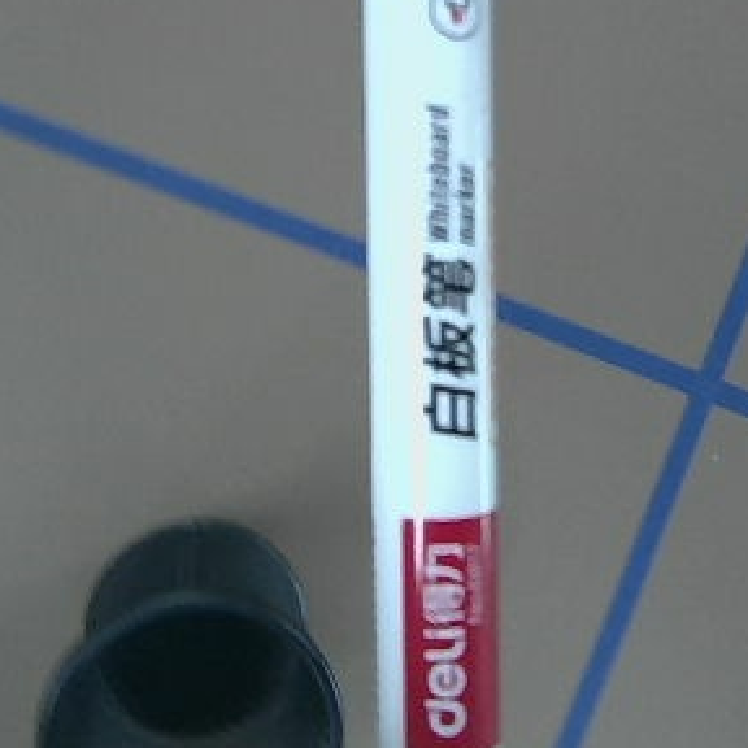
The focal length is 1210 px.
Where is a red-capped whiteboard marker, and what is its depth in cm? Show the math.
Pixel: (429, 32)
Edges: (368, 333), (493, 331)
Size in pixels = √((493 − 368)² + (333 − 331)²) = 125 px
True size ≈ 1.5 cm
Distance = focal length × true size ÷ size in pixels = 1210 × 1.5 ÷ 125 = 14.5 cm
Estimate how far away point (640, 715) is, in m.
0.49
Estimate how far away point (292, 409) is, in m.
0.47
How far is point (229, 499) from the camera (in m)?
0.47
